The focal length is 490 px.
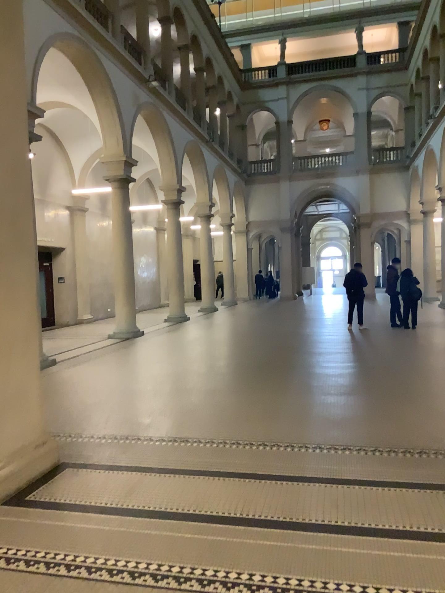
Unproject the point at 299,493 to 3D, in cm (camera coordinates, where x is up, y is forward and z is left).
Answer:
(-142, 343, -54)

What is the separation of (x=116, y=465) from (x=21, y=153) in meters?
2.67

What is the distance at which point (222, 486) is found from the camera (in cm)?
359

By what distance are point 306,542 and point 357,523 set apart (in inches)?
15.6

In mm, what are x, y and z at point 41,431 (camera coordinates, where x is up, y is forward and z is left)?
(-1198, 4176, 1528)

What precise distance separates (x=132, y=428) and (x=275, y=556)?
2.44 metres

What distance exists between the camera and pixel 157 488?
11.8 ft

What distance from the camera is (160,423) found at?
490cm

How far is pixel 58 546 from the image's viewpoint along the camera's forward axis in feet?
9.30

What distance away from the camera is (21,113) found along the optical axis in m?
4.02

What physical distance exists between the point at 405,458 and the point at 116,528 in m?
2.33

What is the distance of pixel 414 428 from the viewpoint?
14.8 ft

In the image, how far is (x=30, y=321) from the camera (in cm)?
399

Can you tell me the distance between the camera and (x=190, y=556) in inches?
107

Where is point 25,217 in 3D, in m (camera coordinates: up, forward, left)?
(0.58, 3.97, 1.58)

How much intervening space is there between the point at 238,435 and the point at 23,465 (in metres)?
1.87

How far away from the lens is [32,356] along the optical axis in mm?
4016
